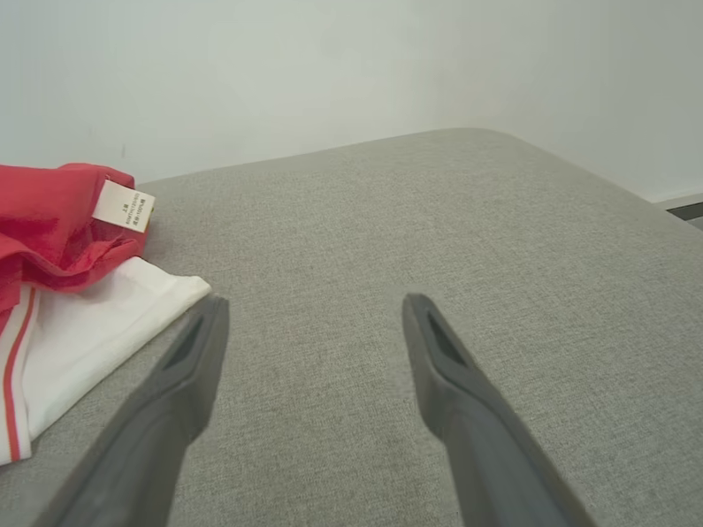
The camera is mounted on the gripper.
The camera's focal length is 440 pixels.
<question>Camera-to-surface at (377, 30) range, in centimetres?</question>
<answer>I'd say 65.7 cm.</answer>
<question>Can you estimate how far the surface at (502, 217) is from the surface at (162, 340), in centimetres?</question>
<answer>Close to 25.9 cm.</answer>
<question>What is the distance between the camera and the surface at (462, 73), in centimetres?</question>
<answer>The camera is 71.5 cm from the surface at (462, 73).</answer>
